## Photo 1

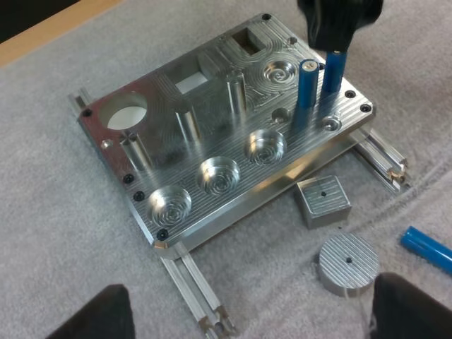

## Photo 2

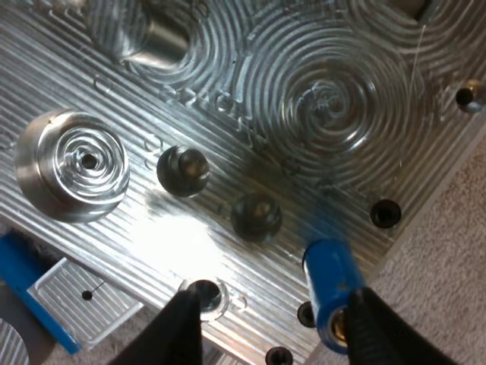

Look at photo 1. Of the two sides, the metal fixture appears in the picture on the right.
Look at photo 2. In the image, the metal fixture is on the left.
